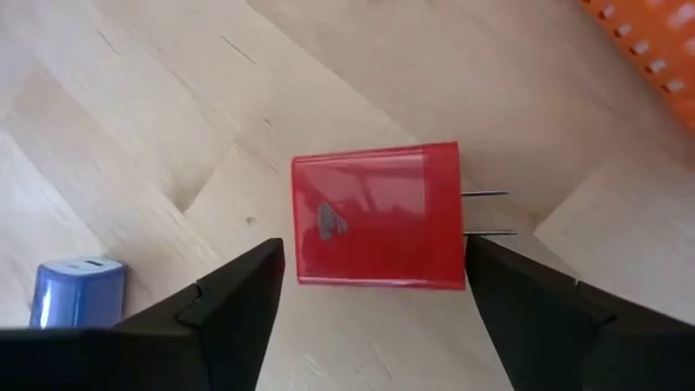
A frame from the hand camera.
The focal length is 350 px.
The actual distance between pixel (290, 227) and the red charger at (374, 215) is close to 5.1 cm.
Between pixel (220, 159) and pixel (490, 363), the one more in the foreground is pixel (490, 363).
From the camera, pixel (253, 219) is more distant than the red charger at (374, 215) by 4.5 cm.
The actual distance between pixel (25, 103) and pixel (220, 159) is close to 13.6 cm.
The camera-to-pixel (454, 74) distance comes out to 12.6 cm.
